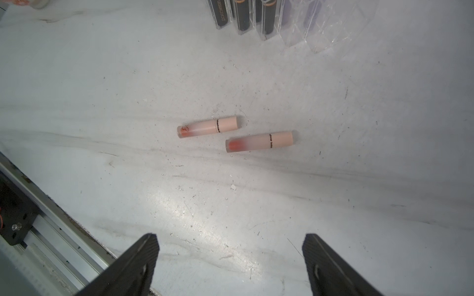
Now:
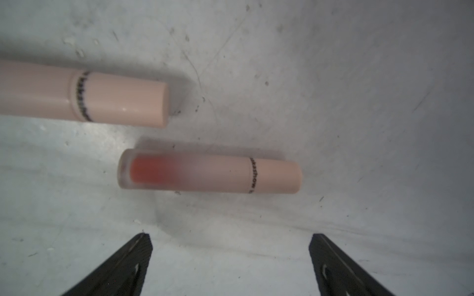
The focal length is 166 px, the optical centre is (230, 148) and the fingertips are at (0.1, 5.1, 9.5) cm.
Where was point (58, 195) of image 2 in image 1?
[205, 165]
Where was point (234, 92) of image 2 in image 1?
[258, 115]
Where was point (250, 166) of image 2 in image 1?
[268, 137]
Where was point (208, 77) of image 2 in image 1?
[248, 113]
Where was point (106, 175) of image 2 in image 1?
[219, 155]
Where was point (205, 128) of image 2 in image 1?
[250, 129]
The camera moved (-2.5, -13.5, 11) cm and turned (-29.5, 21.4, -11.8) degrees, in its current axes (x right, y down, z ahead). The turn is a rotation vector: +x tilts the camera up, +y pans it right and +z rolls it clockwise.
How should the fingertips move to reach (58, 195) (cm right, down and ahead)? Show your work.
Same point in image 1: (205, 165)
Lens distortion: small
With the camera's turn undone = (205, 165) rotated by (29.5, -21.4, 11.8) degrees = (133, 55)
Parallax in y = 55 − 195 = -140 px
Pixels from centre = 55 − 148 = -93 px
Depth = (focal length × move down − pixels from centre × move ahead) / parallax = (166 × (-13.5) − (-93) × 11) / (-140) = (-2241 − (-1023)) / (-140) = -1218 / (-140) = 8.7 cm
Right of the camera ≈ -9.1 cm
Down from the camera ≈ 2.3 cm
Offset = (right, down, depth) − fingertips = (-9.1, 2.3, 8.7) − (0.1, 5.1, 9.5) = (-9.2, -2.8, -0.8) cm
Would closing now pinch that exact spot? no
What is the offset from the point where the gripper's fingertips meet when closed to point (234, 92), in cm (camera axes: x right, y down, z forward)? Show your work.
Same point in image 1: (258, 115)
Lens distortion: small
With the camera's turn undone = (258, 115) rotated by (29.5, -21.4, 11.8) degrees = (212, 7)
Parallax in y = 7 − 92 = -85 px
Pixels from centre = 7 − 148 = -141 px
Depth = (focal length × move down − pixels from centre × move ahead) / parallax = (166 × (-13.5) − (-141) × 11) / (-85) = (-2241 − (-1551)) / (-85) = -690 / (-85) = 8.1 cm
Right of the camera = (x − centre x) × depth / focal length = (234 − 230) × 8.1 / 166 = 0.2 cm
Down from the camera = (y − centre y) × depth / focal length = (92 − 148) × 8.1 / 166 = -2.7 cm
Offset = (right, down, depth) − fingertips = (0.2, -2.7, 8.1) − (0.1, 5.1, 9.5) = (0.1, -7.8, -1.4) cm
Would closing now pinch that exact spot? no
